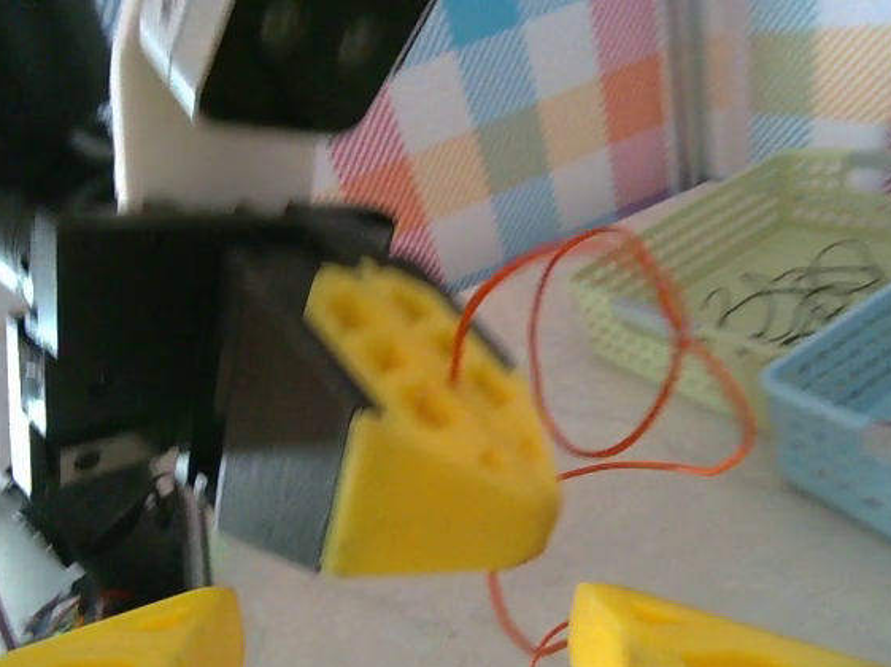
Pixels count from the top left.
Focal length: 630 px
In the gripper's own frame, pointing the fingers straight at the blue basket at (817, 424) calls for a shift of 23 cm right and 10 cm down.
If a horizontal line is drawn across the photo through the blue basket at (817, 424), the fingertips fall below it.
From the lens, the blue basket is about 33 cm away.
